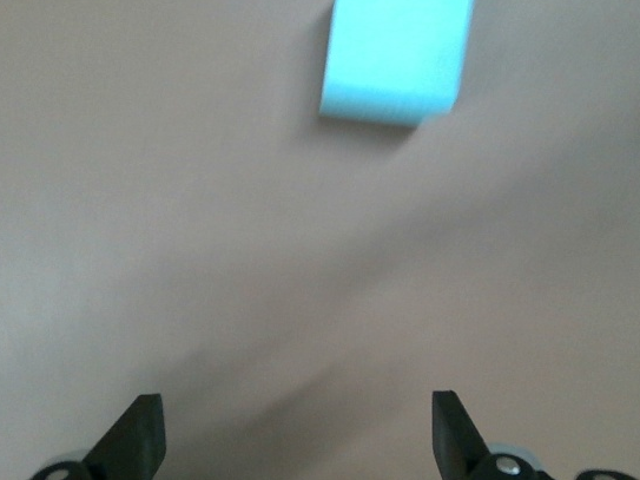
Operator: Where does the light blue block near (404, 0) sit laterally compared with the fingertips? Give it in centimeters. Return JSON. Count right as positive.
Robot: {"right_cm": 4.3}
